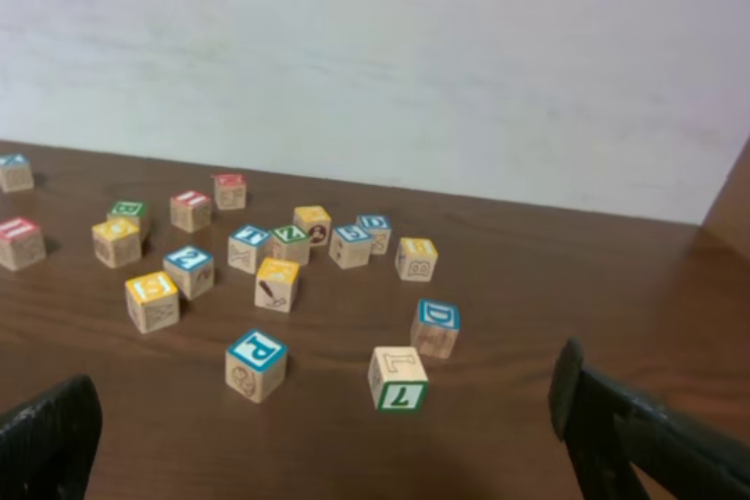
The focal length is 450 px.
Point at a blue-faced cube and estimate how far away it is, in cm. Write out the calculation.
Position in the image: (259, 353)
Edges: (237, 391), (273, 338)
Size in the image = sqrt((273 - 237)**2 + (391 - 338)**2) = 64 px
Physical size ~ 4.2 cm
Depth = focal length * physical size / size in the image = 450 * 4.2 / 64 = 29.5 cm
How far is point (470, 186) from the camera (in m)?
0.64
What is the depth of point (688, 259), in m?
0.56
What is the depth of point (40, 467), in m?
0.07
